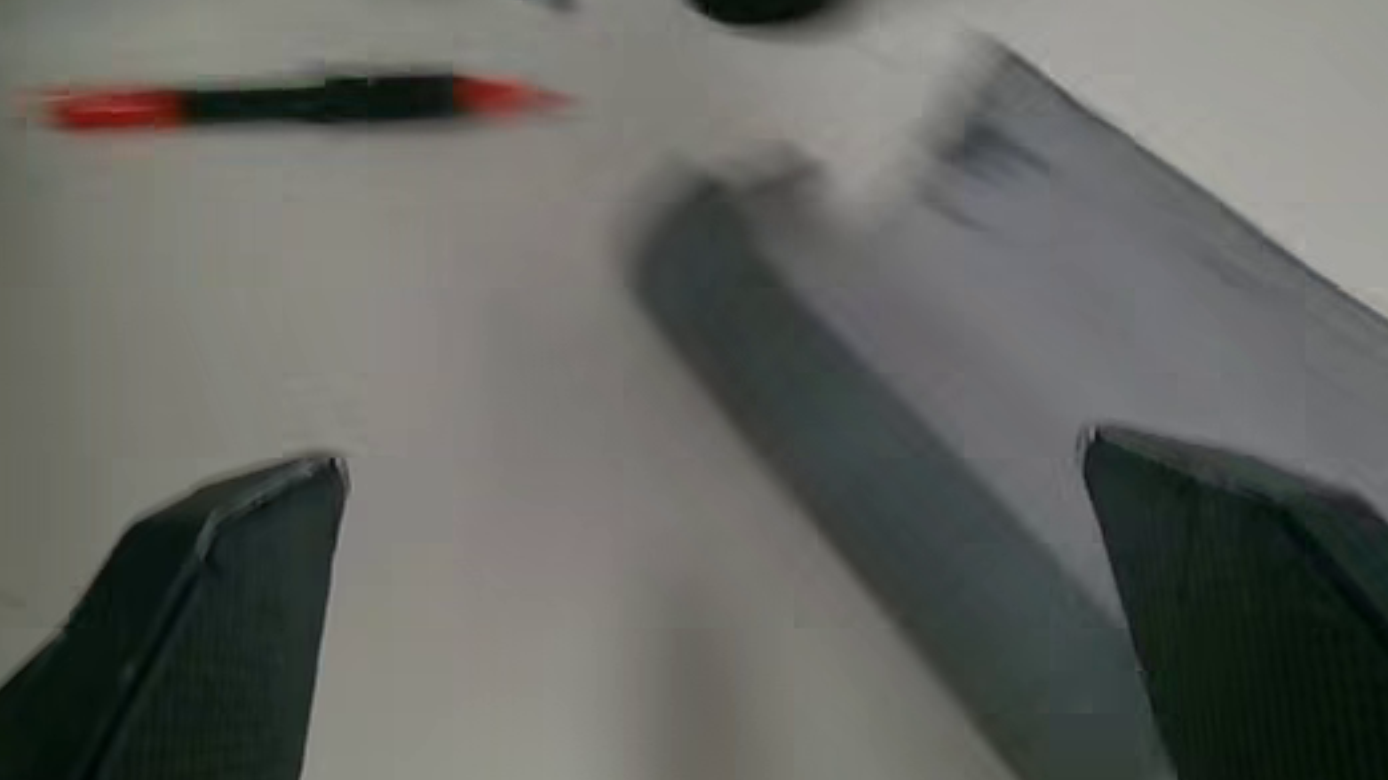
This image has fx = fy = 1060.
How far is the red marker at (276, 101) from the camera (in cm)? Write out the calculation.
Actual size ≈ 13.8 cm
Edge pixels: (41, 110), (549, 92)
Size in pixels = √((549 - 41)² + (110 - 92)²) = 508 px
Distance = focal length × actual size / size in pixels = 1060 × 13.8 / 508 = 28.8 cm
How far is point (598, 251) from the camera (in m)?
0.251
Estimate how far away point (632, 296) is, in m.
0.241
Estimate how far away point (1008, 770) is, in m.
0.176
